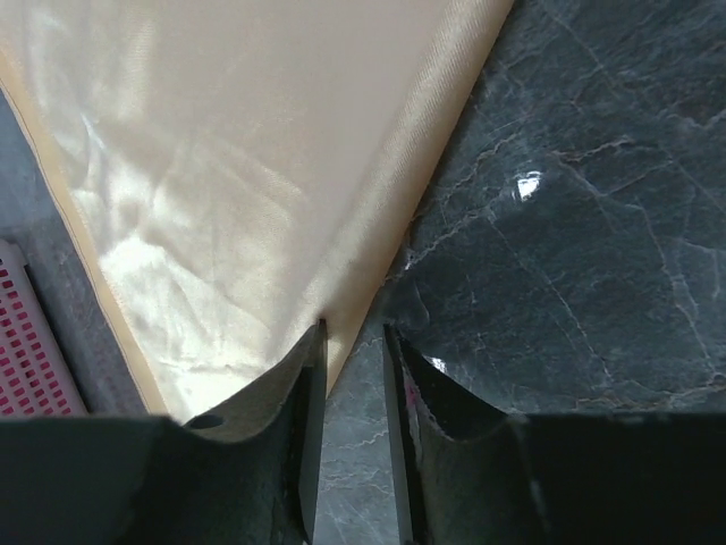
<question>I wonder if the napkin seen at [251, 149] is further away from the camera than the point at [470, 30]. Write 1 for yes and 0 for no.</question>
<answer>1</answer>
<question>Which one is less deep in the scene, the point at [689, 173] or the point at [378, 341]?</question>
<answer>point at [689, 173]</answer>
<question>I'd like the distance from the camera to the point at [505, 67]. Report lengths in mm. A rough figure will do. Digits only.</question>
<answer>101</answer>
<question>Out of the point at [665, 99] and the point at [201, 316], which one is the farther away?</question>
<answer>point at [201, 316]</answer>
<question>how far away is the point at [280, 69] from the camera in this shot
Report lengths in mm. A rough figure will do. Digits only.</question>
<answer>142</answer>
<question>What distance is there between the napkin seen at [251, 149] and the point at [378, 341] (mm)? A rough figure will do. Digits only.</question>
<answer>85</answer>
